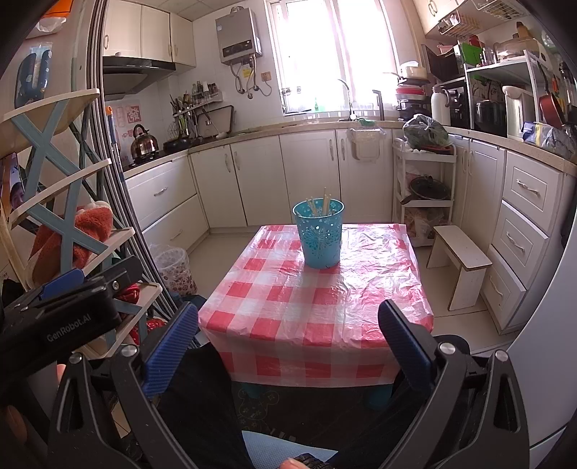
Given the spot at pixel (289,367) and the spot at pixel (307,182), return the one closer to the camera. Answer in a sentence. The spot at pixel (289,367) is closest.
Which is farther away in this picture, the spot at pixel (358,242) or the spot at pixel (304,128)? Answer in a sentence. The spot at pixel (304,128) is more distant.
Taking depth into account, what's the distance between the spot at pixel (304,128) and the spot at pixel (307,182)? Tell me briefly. Roughly 37.4 cm.
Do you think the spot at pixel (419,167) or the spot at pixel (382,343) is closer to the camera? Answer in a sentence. The spot at pixel (382,343) sits closer.
